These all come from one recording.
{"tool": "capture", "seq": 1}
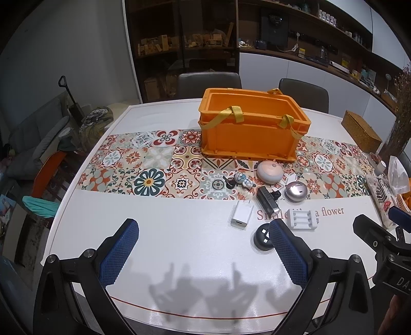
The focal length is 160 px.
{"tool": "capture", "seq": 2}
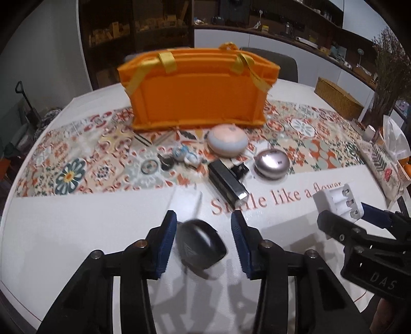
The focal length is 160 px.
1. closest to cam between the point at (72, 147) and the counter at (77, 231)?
The counter at (77, 231)
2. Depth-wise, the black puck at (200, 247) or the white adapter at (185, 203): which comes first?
The black puck
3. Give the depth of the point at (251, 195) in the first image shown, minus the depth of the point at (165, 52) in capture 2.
17.4 cm
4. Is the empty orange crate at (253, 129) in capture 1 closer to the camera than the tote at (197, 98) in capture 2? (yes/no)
No
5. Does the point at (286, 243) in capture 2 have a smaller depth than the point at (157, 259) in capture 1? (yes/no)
Yes
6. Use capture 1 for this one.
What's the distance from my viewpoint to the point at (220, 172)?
42.3 cm
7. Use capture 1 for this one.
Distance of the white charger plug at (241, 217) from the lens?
31.3 cm
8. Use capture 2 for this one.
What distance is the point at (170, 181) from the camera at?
23.6 cm
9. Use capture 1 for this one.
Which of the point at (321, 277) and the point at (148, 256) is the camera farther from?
The point at (148, 256)
